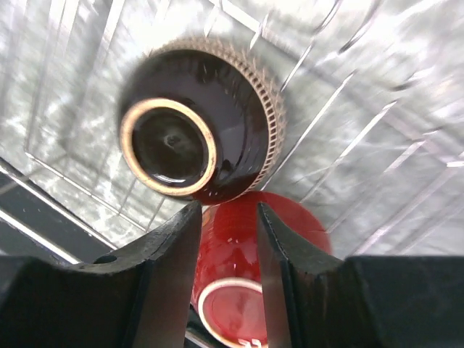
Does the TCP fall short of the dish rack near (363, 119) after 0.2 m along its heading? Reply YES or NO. NO
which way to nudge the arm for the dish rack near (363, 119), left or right right
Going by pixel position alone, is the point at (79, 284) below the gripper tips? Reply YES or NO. YES
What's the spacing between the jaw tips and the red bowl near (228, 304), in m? roughly 0.070 m
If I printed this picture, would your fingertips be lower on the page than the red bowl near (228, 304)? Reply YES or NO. NO
